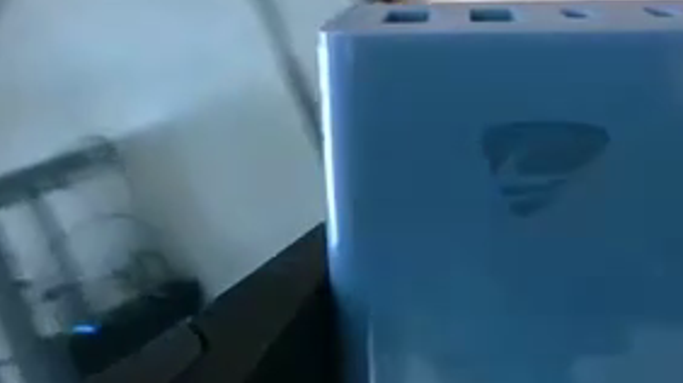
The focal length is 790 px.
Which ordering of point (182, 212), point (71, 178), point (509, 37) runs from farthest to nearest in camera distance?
point (71, 178)
point (182, 212)
point (509, 37)

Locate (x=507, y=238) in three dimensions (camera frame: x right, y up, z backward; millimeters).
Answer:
(17, -5, -79)

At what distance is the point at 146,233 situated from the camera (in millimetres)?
3266

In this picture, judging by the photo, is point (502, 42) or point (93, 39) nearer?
point (502, 42)

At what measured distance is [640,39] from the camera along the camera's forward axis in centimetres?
7.1

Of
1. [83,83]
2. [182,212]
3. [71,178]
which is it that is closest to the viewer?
[182,212]

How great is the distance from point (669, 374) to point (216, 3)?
2.36 meters

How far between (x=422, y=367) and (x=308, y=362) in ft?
0.04

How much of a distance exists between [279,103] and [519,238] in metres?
2.22

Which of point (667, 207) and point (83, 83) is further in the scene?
point (83, 83)

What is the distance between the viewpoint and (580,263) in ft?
0.26

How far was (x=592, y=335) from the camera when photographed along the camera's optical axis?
0.264 ft

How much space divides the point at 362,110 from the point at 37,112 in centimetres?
391.3

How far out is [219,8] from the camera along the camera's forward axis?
2.34 metres

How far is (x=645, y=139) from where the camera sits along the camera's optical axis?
0.242ft

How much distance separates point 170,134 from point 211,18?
58.5 centimetres

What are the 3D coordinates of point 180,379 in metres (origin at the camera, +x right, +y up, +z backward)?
(-0.013, -0.015, -0.069)

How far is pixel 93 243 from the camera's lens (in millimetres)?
3520

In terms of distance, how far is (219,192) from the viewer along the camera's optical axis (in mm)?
2708

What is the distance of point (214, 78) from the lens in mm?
2495

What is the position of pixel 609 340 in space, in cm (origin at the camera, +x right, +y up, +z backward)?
(2.8, -1.6, -8.0)

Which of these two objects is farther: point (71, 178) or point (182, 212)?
point (71, 178)
